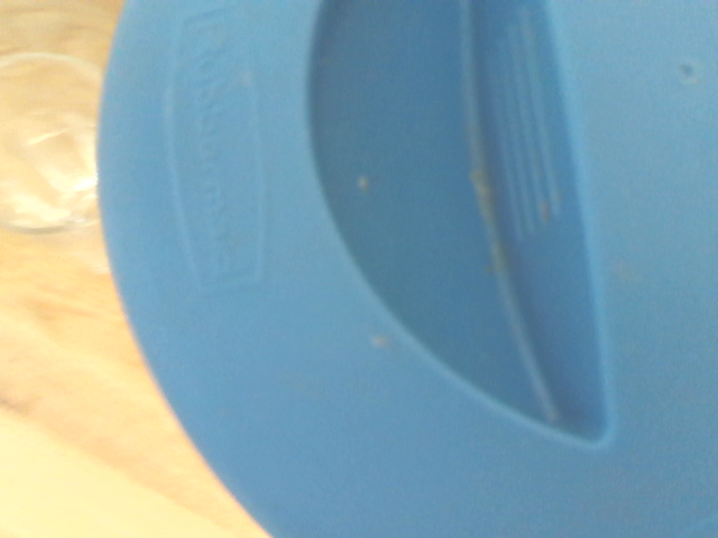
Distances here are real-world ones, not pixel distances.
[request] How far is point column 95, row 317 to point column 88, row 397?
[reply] about 4.8 cm
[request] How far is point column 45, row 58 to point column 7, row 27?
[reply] about 3.3 cm
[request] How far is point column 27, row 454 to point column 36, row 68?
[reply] about 23.8 cm
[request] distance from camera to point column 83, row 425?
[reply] about 40.6 cm
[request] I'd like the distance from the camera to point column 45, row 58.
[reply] about 43.6 cm
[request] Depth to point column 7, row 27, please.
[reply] about 43.7 cm
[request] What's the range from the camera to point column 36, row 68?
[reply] about 43.5 cm
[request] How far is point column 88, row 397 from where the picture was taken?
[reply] about 40.9 cm
